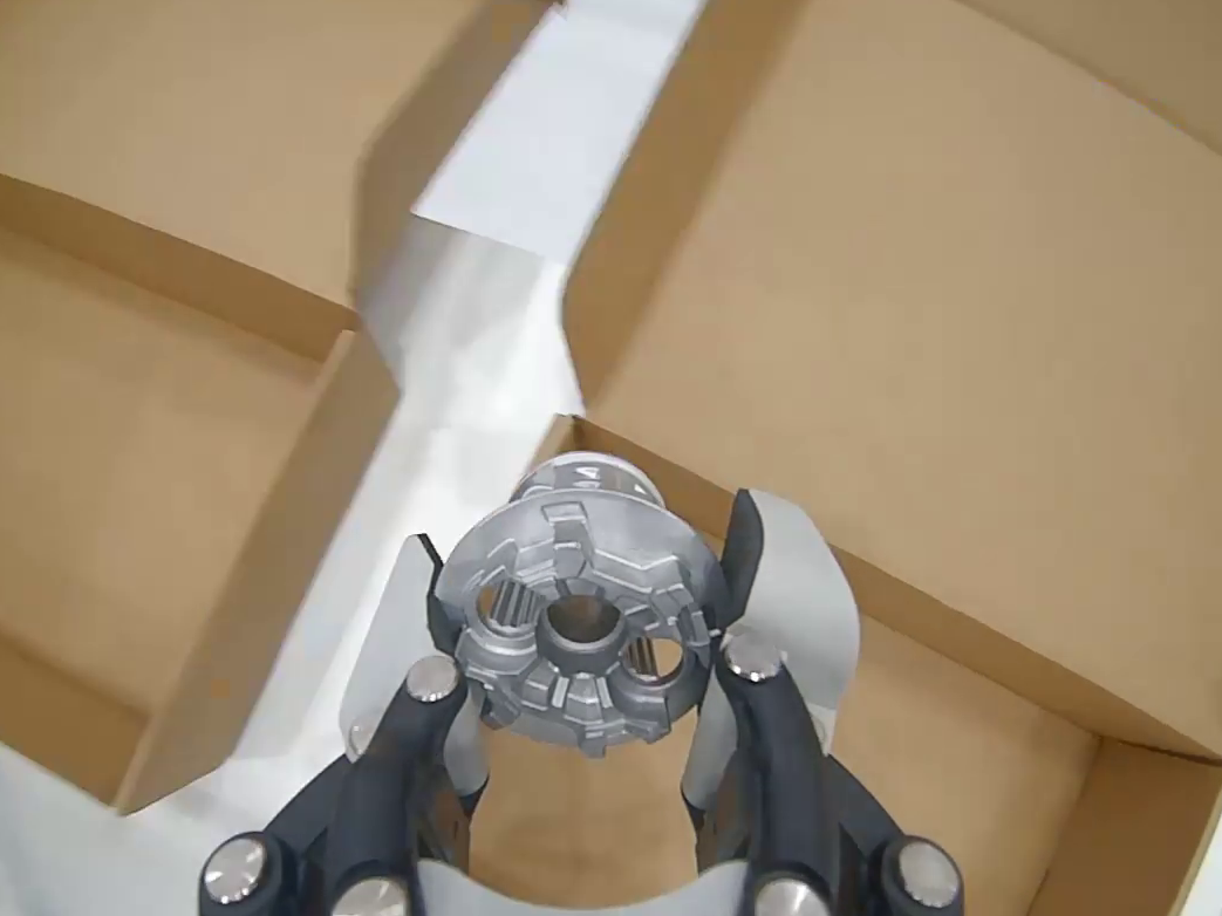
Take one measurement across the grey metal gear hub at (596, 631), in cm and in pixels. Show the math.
Actual size ≈ 5.6 cm
Endpoints: (489, 515), (676, 717)
Apparent size = sqrt((676 - 489)^2 + (717 - 515)^2) = 275 px
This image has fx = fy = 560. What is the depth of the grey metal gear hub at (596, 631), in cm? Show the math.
Depth = focal length * actual size / apparent size = 560 * 5.6 / 275 = 11.4 cm
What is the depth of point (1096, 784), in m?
0.26
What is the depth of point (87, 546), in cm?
28.5
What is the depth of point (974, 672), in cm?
27.3
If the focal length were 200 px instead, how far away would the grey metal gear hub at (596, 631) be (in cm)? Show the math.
Depth = focal length * actual size / apparent size = 200 * 5.6 / 275 = 4.1 cm
